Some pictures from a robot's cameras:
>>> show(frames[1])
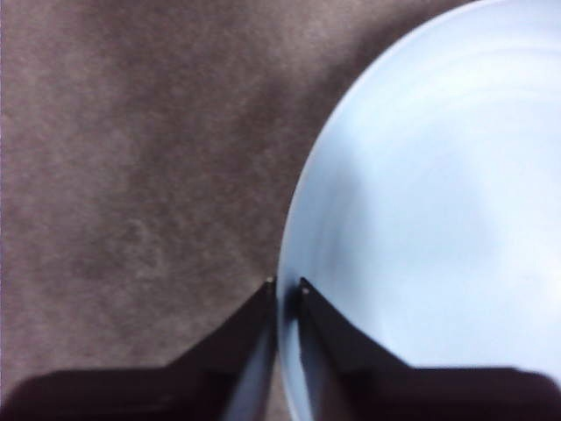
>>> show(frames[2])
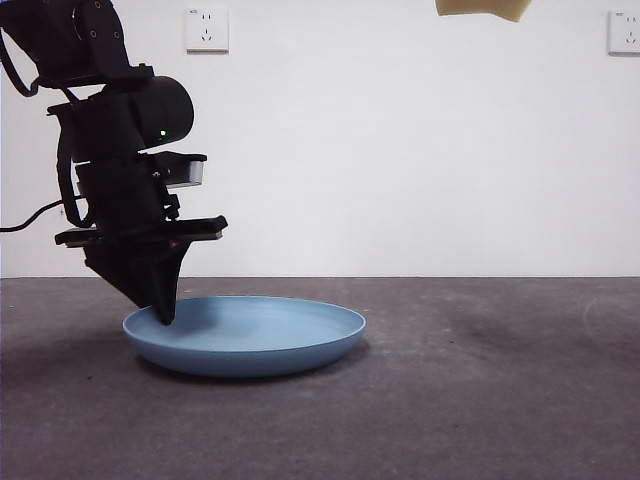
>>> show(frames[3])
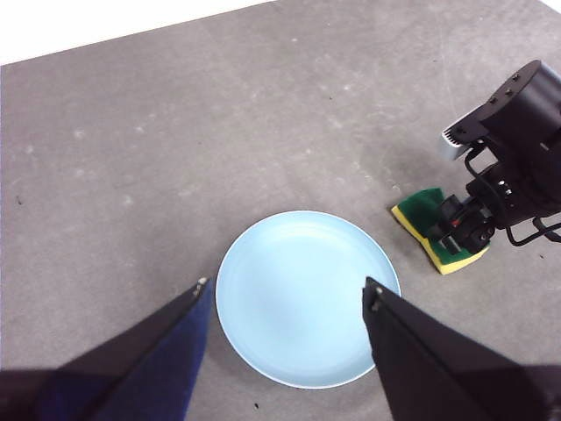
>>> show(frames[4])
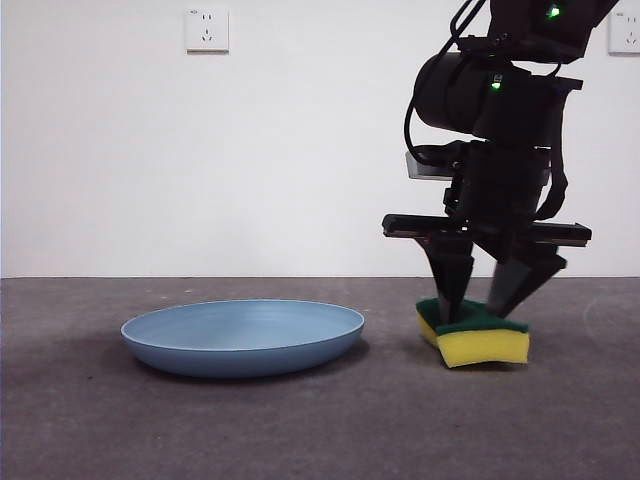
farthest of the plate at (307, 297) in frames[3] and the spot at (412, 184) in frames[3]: spot at (412, 184) in frames[3]
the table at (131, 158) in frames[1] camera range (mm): 157
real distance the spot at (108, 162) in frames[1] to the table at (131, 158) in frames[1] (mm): 9
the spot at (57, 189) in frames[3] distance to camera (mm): 509
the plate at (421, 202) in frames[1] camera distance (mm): 157
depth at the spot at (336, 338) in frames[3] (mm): 424
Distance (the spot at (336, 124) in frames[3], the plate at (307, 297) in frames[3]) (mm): 289
